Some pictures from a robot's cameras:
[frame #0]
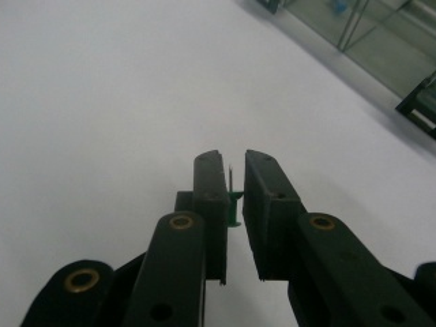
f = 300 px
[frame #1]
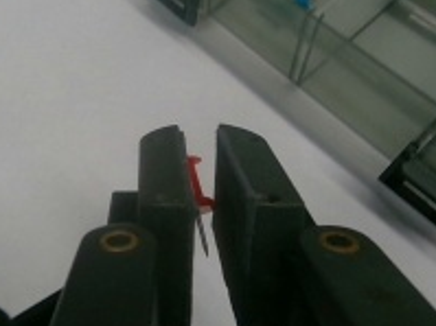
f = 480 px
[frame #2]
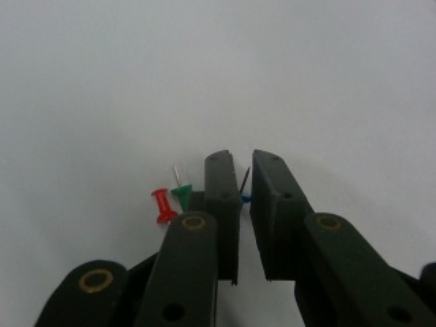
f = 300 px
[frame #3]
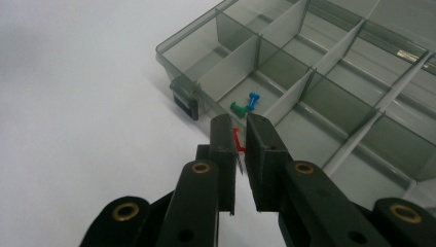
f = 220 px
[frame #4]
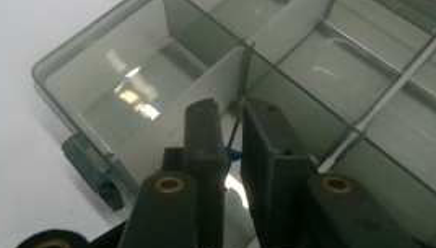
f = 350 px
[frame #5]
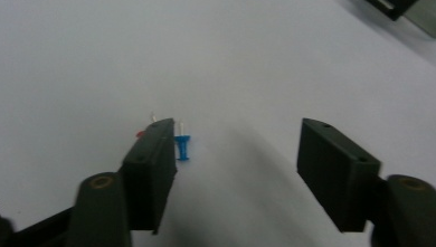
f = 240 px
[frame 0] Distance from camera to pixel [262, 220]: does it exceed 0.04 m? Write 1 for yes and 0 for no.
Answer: 1
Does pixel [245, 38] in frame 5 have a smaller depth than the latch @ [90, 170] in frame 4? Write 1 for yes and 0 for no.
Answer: 0
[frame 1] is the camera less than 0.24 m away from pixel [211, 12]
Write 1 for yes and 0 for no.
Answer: 1
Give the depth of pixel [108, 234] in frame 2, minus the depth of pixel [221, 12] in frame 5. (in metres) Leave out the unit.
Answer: -0.031
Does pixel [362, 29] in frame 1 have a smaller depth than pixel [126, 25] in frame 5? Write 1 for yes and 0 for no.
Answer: 0
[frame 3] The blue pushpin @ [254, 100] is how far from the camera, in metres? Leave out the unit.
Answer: 0.181
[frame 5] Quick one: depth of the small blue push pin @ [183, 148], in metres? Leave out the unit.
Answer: 0.131
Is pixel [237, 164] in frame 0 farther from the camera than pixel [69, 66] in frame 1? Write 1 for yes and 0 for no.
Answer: 0
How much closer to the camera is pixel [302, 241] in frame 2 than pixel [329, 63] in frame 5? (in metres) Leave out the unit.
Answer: 0.074
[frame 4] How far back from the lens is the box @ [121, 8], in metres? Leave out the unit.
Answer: 0.139
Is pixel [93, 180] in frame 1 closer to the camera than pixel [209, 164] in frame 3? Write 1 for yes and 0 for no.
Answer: 0
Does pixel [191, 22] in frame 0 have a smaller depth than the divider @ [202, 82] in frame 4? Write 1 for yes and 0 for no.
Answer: 0
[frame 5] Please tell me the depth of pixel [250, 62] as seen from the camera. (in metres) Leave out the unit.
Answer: 0.146
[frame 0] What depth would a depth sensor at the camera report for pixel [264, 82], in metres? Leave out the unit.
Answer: 0.173
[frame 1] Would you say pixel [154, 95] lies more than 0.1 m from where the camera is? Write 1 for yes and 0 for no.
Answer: 1
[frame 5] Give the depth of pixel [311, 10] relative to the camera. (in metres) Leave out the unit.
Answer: 0.153
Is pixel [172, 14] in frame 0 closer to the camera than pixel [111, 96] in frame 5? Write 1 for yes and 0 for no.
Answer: 0
